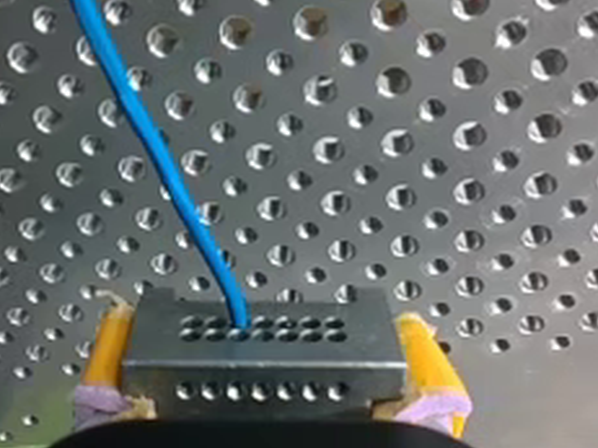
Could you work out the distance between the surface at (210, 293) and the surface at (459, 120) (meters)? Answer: 0.104
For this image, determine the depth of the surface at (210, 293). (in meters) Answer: 0.269
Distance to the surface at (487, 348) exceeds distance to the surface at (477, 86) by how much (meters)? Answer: 0.067
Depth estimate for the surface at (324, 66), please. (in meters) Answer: 0.212
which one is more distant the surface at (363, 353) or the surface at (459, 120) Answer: surface at (459, 120)
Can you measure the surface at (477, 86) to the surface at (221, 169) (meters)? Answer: 0.077
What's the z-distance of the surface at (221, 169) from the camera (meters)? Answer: 0.235
